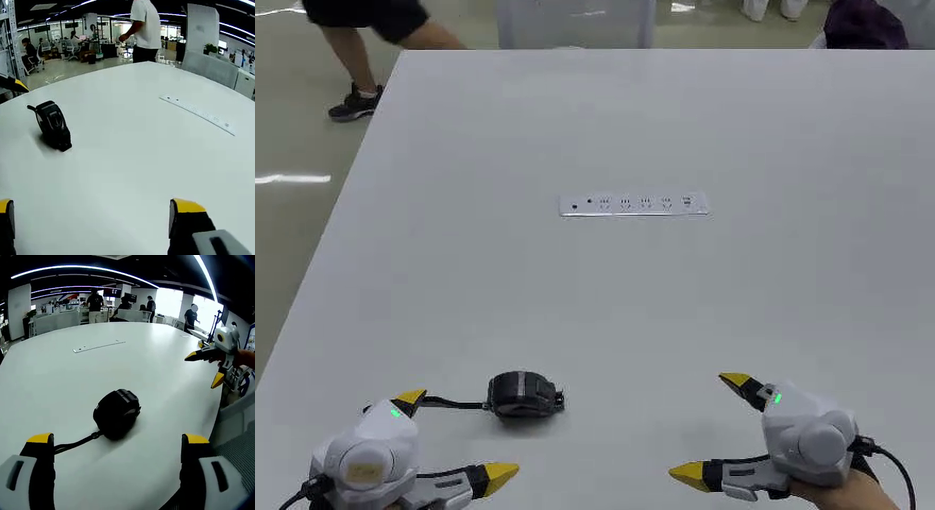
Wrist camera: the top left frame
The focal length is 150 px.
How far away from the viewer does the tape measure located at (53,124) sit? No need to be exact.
approximately 10 in
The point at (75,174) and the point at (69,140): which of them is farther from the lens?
the point at (69,140)
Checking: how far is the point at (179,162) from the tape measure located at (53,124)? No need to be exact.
approximately 10 in
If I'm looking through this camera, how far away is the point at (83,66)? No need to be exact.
approximately 151 in
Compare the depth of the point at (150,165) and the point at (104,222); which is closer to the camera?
the point at (104,222)
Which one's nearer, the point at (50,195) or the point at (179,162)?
the point at (50,195)
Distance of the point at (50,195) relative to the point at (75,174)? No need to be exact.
approximately 2 in
